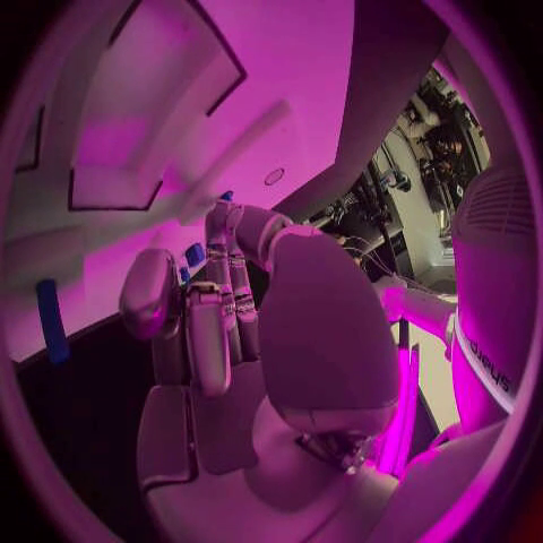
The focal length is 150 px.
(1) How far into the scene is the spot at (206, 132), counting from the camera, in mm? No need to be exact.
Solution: 65 millimeters, roughly.
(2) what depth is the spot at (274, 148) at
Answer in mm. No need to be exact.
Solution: Its depth is about 108 millimeters.
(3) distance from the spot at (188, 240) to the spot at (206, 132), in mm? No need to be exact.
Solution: Approximately 113 millimeters.
